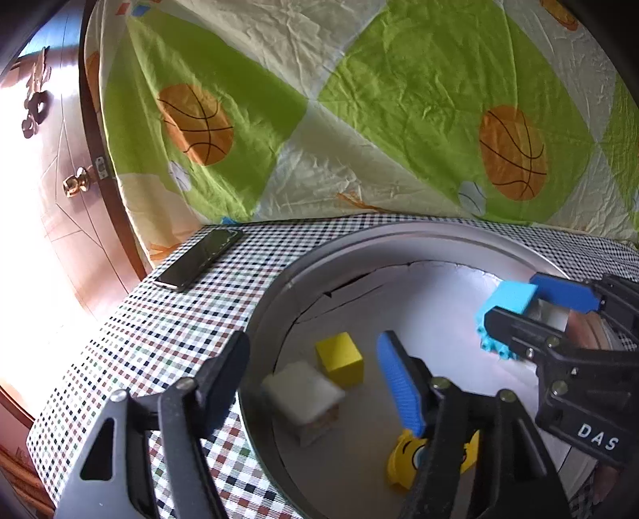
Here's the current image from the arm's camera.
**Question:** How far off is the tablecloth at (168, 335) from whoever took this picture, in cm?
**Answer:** Somewhere near 22.7 cm.

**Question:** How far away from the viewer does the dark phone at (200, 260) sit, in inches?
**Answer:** 13.4 in or so.

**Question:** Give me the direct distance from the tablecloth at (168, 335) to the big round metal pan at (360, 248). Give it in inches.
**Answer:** It comes to 8.8 in.

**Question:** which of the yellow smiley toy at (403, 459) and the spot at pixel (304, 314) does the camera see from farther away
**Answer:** The spot at pixel (304, 314) lies farther out.

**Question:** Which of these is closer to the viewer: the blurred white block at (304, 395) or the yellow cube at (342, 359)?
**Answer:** The blurred white block.

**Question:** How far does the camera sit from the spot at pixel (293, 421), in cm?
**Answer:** Maybe 11.4 cm.

